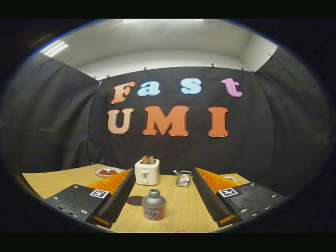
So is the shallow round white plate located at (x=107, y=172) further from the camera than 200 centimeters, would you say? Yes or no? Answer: No.
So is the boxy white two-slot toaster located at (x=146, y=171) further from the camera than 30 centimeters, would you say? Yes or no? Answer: Yes.
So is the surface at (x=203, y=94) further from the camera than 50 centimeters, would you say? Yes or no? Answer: Yes.
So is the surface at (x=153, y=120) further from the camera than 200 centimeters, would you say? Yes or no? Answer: No.
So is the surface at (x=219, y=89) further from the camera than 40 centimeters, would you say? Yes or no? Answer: Yes.
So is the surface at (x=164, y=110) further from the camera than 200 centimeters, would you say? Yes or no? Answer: No.
